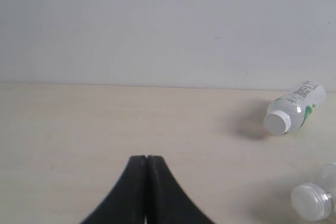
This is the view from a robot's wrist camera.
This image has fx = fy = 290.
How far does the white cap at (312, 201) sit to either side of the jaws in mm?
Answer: Just about 183 mm right.
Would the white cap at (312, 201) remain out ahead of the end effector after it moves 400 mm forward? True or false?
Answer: false
